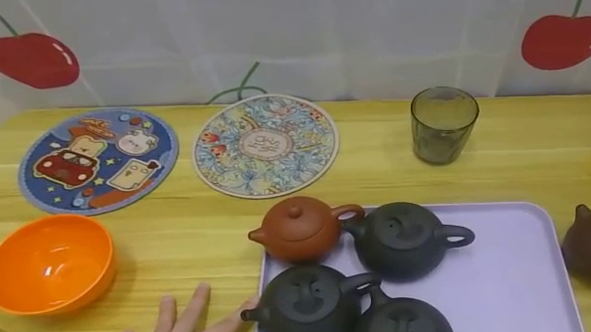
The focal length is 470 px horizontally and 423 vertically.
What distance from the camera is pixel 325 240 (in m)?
0.457

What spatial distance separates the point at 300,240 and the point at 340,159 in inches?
6.39

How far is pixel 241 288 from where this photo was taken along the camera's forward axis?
0.484 metres

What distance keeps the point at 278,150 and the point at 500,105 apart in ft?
0.961

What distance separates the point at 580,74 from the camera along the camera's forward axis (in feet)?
1.886

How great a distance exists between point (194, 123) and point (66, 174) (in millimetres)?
160

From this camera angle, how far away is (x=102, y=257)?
1.591 ft

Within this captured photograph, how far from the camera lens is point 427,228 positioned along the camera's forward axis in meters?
0.430

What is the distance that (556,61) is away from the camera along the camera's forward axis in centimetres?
56.5

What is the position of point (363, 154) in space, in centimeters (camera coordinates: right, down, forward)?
(8.1, -1.6, 57.4)

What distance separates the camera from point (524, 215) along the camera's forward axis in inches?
18.54

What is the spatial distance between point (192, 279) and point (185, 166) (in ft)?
0.539

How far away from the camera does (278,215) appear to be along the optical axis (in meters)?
0.461

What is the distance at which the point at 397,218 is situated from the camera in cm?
43.4

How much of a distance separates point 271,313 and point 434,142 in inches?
10.86

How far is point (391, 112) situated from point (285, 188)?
185 millimetres

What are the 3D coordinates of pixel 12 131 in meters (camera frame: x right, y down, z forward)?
(-0.351, -0.043, 0.681)

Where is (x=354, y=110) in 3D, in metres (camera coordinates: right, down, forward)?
(0.077, -0.080, 0.628)
